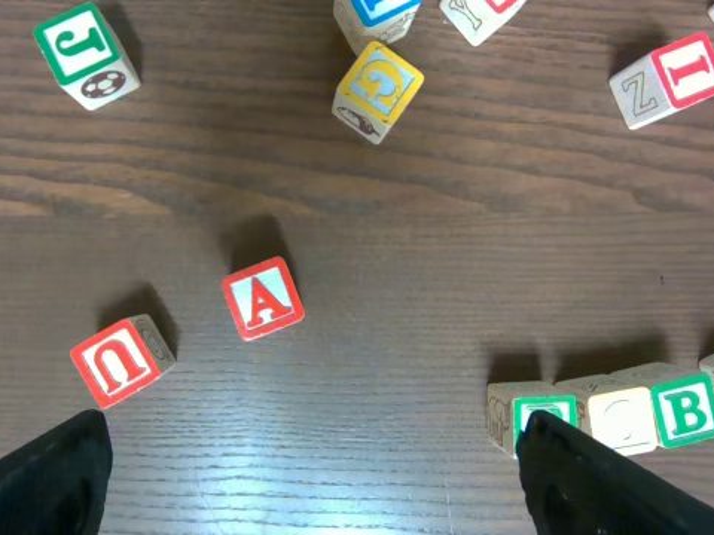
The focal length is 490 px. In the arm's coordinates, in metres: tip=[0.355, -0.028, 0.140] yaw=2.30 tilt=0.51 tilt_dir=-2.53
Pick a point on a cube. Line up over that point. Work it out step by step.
Cube: at (265, 297)
Where the gripper would land: (290, 351)
Offset right in the image ≈ -0.012 m
Offset up in the image ≈ 0.027 m
Image right, in the arm's axes = (cos(yaw), sin(yaw)) = (cos(2.30), sin(2.30)) = (-0.666, 0.746)
Image up, in the arm's axes = (-sin(yaw), cos(yaw)) = (-0.746, -0.666)
Move = offset right × image right + offset up × image up = -0.012 × (-0.666, 0.746) + 0.027 × (-0.746, -0.666) = (-0.012, -0.027) m
Target = tip + move = (0.355, -0.028) + (-0.012, -0.027) = (0.343, -0.055) m
Length of the move = √((-0.012)² + (-0.027)²) = 0.030 m
Lined up to begin with (within 0.02 m)? 0.030 ≥ 0.02, so no
